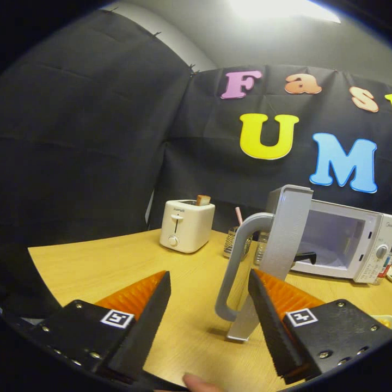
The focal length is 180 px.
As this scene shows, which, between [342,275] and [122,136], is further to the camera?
[122,136]

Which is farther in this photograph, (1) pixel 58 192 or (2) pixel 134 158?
(2) pixel 134 158

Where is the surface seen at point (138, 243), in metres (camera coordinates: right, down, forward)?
(-0.182, 0.166, 0.521)

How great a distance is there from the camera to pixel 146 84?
31.63 inches

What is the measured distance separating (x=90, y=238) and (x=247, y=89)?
1.278 meters

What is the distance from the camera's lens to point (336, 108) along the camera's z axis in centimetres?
59.4

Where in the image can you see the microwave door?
[276, 256]

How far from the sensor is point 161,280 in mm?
123

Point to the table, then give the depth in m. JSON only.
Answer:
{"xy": [102, 267], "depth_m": 0.319}

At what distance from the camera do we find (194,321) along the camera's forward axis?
21.3 cm

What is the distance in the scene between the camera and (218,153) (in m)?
0.906

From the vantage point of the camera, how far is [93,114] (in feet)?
2.054

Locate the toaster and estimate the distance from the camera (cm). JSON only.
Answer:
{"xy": [187, 225], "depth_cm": 49.2}

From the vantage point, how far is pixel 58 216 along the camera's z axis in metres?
0.588

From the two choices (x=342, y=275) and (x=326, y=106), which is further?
(x=326, y=106)

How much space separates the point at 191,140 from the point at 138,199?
0.484 metres

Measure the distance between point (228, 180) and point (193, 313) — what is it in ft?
2.397

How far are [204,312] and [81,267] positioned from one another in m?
0.260

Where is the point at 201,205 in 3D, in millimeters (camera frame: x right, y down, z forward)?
(16, 34, 562)

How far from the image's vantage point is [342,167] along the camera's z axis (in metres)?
0.585
